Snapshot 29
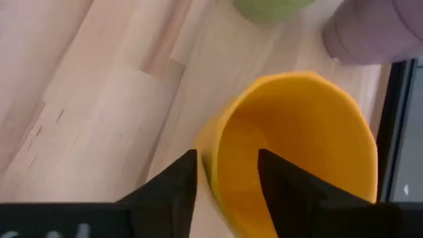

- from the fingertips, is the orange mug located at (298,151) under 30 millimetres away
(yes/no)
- no
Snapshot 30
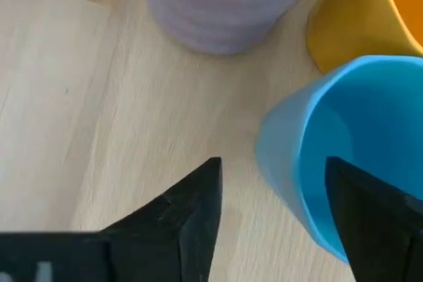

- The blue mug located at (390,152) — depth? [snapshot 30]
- 166 millimetres
